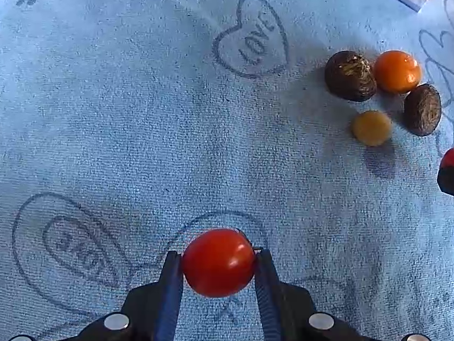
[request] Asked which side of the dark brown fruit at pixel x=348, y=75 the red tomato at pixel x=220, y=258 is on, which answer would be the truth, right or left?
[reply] left
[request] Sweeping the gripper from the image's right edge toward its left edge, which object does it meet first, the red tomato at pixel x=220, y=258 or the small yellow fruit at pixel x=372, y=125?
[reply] the small yellow fruit
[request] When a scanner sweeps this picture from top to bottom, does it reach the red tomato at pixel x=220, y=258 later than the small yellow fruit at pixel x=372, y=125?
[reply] yes
